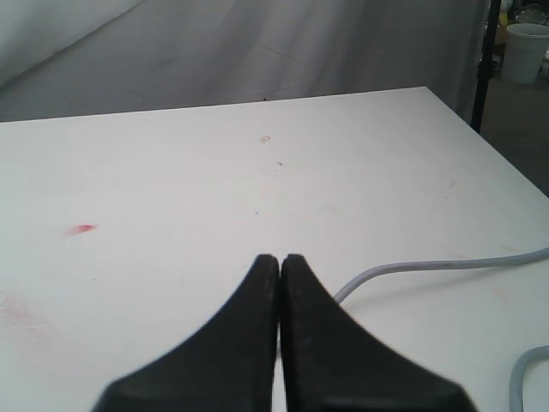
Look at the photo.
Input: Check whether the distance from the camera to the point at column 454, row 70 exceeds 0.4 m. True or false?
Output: true
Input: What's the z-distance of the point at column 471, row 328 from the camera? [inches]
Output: approximately 12.0 in
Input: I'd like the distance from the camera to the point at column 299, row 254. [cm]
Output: approximately 37.3 cm
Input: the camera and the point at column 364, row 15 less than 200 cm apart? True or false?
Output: true
